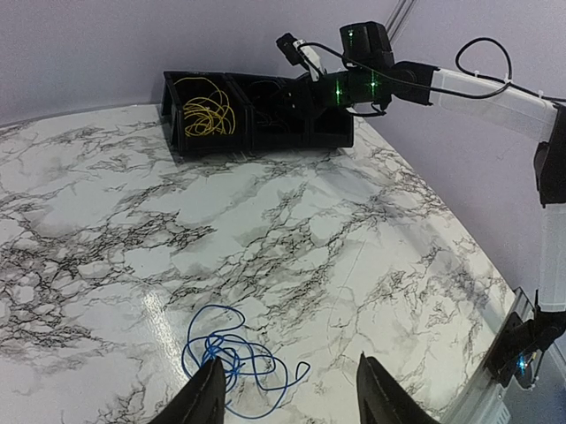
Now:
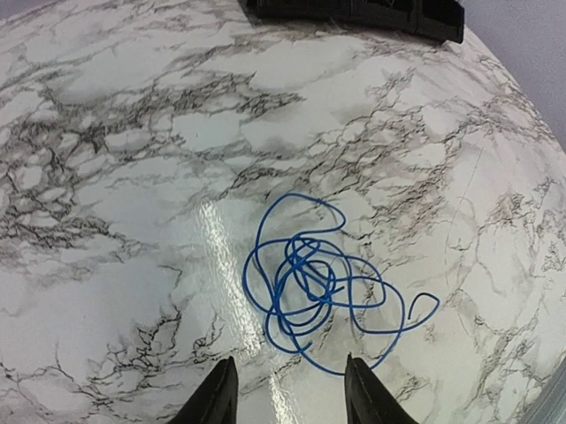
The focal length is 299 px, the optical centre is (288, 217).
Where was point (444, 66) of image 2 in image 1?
[335, 172]
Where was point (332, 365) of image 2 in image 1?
[247, 413]
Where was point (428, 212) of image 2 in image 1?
[311, 303]
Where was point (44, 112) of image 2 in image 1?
[26, 241]
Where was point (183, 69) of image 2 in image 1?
[127, 209]
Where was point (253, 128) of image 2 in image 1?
[180, 258]
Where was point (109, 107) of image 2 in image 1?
[76, 242]
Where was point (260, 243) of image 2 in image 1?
[190, 339]
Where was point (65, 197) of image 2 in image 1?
[55, 311]
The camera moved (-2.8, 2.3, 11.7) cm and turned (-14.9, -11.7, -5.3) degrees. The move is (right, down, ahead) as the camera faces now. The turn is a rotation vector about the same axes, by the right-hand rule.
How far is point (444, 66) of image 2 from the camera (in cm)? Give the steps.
Same point in image 1: (335, 172)
Lens distortion: too large to triangulate
Estimated depth ≈ 38.2 cm
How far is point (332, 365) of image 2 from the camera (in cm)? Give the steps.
Same point in image 1: (247, 413)
Lens distortion: too large to triangulate
Estimated depth ≈ 18.2 cm
